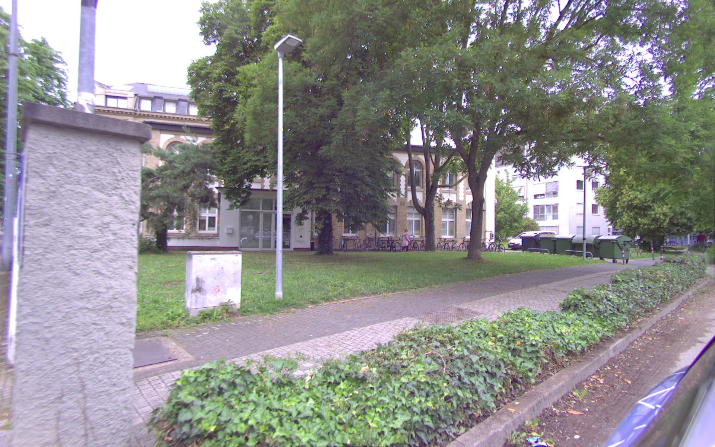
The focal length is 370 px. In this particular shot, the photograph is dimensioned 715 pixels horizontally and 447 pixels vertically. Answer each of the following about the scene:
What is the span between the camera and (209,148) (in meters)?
18.9

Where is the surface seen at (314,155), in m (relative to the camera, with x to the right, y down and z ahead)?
(-1.32, -2.12, 12.81)

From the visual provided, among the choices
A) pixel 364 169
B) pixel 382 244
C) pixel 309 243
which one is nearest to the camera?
pixel 364 169

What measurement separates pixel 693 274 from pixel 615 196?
3053 centimetres

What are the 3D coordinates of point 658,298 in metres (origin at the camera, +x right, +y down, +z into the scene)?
(5.73, 1.43, 6.92)

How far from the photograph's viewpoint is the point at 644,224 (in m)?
32.9

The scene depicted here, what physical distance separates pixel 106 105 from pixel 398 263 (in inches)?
484

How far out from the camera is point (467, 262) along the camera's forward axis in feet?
46.4

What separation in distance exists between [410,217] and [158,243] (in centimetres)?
1715

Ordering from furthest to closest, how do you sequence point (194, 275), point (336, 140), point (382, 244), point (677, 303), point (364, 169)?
point (382, 244) > point (364, 169) > point (336, 140) > point (677, 303) > point (194, 275)

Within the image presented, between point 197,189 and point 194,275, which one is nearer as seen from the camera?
point 194,275

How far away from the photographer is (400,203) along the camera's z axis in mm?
27662

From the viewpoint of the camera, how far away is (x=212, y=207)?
20.4m

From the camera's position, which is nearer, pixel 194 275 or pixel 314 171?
pixel 194 275

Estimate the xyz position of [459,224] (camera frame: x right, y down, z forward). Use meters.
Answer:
(8.33, 0.38, 28.90)

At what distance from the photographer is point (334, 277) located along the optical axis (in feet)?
31.8

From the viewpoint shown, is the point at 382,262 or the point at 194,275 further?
the point at 382,262

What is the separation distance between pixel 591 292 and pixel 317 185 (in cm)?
814

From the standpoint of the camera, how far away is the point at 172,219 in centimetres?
1679

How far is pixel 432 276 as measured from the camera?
10.3m

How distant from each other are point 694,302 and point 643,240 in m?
34.0

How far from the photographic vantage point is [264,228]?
82.4ft

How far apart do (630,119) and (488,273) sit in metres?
5.42
